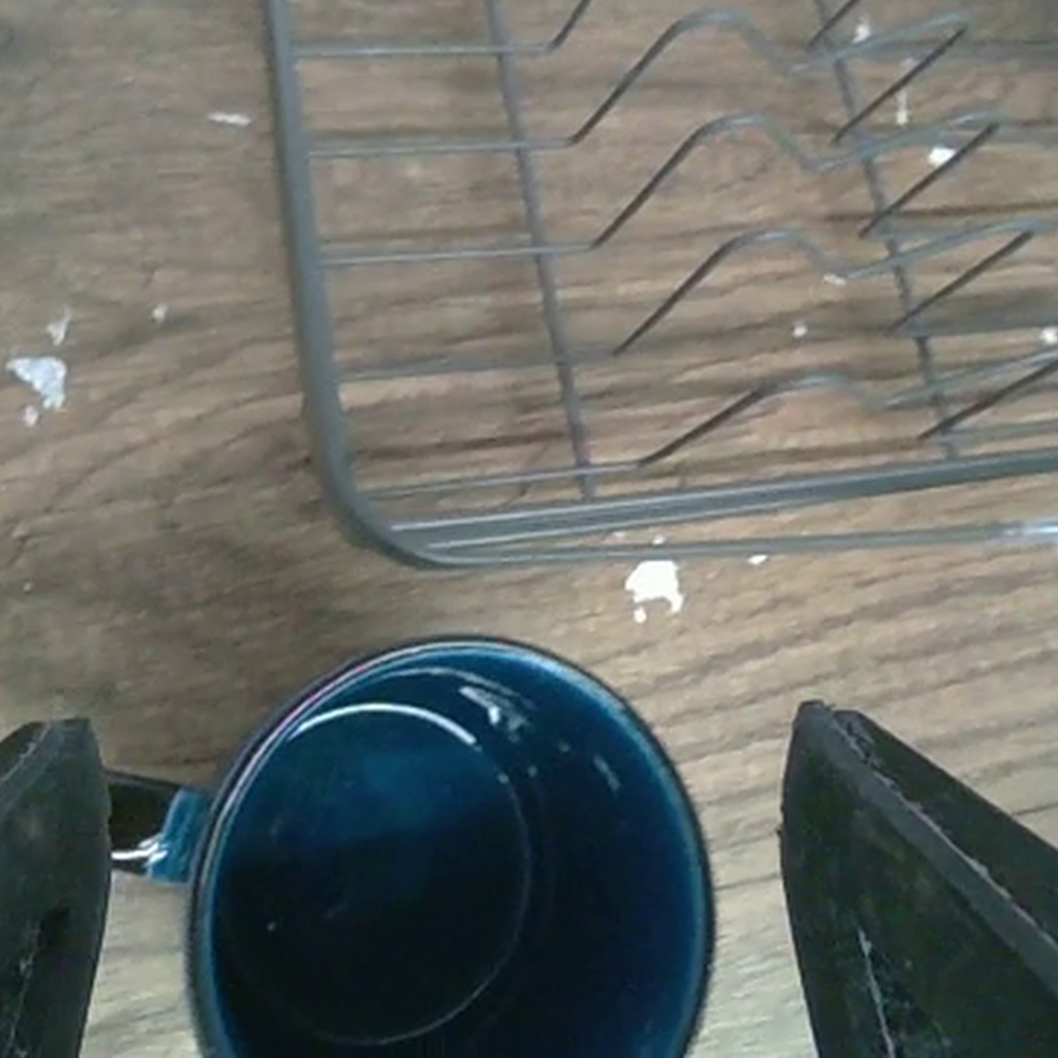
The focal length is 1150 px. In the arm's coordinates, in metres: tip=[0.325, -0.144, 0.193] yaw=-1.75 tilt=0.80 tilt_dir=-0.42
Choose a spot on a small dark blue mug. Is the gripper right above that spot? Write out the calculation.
Small dark blue mug: at (448, 860)
Going straight down, the gripper lands at: (262, 775)
Gap right in the picture ≈ 0.044 m
Gap up in the picture ≈ -0.018 m
Picture right, in the arm's axes = (cos(yaw), sin(yaw)) = (cos(-1.75), sin(-1.75)) = (-0.178, -0.984)
Picture up, in the arm's axes = (-sin(yaw), cos(yaw)) = (0.984, -0.178)
Move = gap right * picture right + gap up * picture up = 0.044 * (-0.178, -0.984) + (-0.018) * (0.984, -0.178) = (-0.026, -0.040) m
Target = tip + move = (0.325, -0.144) + (-0.026, -0.040) = (0.299, -0.184) m
Distance to move = sqrt((-0.026)^2 + (-0.040)^2) = 0.048 m
Lined up (within 0.02 m)? 0.048 >= 0.02, so no
